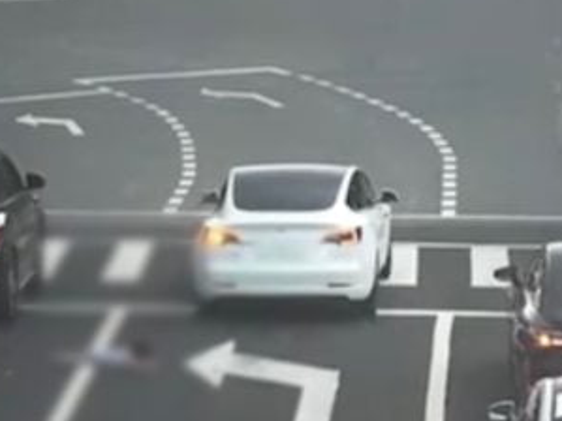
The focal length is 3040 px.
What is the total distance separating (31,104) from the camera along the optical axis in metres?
39.9

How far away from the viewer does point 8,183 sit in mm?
28116

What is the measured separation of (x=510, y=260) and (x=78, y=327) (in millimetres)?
5000

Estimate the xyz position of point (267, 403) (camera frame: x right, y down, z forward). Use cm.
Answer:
(-10, 151, 2380)

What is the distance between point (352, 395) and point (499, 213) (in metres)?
8.62

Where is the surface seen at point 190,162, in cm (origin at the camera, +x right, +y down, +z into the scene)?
(-105, -56, 3544)

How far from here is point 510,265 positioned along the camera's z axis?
27.0 meters

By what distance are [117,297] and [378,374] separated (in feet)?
12.6

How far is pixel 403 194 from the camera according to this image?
3351cm

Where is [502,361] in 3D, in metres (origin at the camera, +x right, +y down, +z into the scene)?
(1.86, 1.27, 25.53)

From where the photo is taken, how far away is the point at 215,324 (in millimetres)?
26846

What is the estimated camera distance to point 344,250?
2690 centimetres

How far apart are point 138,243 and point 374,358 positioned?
5202 millimetres

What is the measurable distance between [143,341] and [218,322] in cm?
102

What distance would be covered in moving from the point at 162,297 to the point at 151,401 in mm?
3955

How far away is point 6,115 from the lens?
128ft

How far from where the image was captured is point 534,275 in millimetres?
23617

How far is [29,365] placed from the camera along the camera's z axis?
25.3 m
